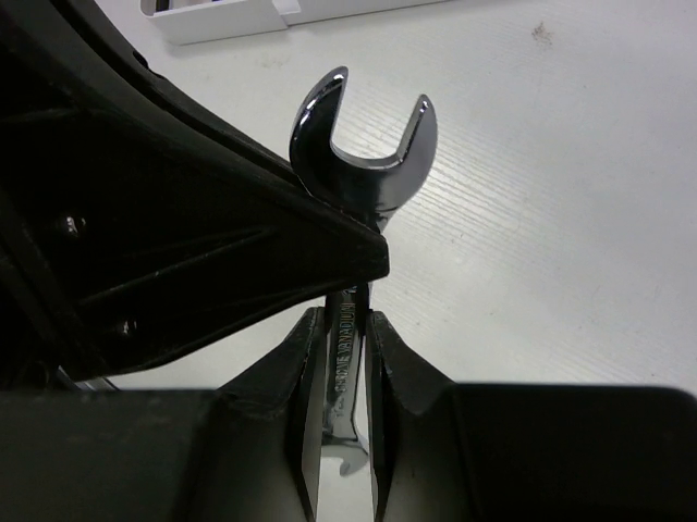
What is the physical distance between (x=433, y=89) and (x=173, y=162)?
302 millimetres

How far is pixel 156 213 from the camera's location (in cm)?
9.5

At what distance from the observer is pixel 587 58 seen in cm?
31.8

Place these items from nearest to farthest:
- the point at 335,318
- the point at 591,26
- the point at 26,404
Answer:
the point at 26,404 < the point at 335,318 < the point at 591,26

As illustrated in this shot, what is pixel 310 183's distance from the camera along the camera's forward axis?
0.114m

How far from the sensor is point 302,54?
38.5 cm

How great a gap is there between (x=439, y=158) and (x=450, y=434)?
0.321 m

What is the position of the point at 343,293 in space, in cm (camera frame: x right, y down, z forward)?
(0.0, 1.0, 12.9)

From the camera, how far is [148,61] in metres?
0.433

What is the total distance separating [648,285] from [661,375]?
0.059 meters

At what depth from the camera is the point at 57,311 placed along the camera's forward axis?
0.091m

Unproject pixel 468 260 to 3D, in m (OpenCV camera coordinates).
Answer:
(0.092, 0.001, 0.318)

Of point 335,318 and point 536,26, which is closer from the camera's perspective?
point 335,318

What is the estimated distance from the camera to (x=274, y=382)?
83 mm

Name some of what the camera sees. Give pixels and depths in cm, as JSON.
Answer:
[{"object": "white tray", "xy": [218, 16], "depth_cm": 38.1}]

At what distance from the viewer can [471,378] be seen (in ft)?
0.997

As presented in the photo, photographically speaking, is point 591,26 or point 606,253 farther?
point 591,26

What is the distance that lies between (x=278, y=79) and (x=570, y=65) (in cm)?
24.1
